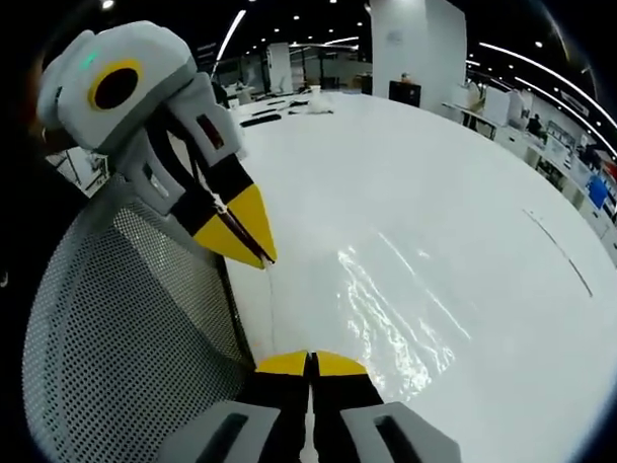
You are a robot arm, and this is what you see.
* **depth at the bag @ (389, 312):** 183 mm
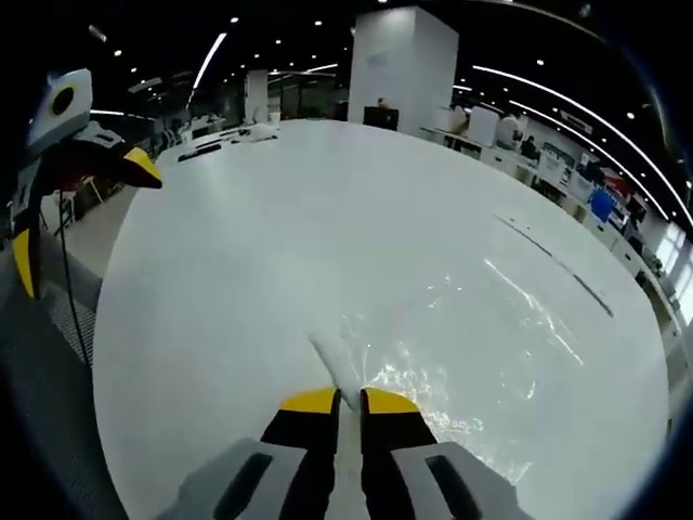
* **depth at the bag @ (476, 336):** 156 mm
